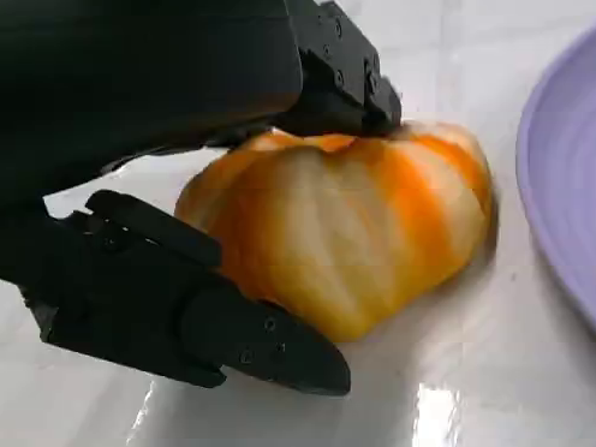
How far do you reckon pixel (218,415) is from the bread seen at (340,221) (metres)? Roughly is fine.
0.07
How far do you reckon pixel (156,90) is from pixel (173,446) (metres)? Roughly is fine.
0.12
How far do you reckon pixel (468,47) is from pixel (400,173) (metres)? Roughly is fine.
0.14
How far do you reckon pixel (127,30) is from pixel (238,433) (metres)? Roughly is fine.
0.12
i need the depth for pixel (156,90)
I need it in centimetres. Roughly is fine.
7
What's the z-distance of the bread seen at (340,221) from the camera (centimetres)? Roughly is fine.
13
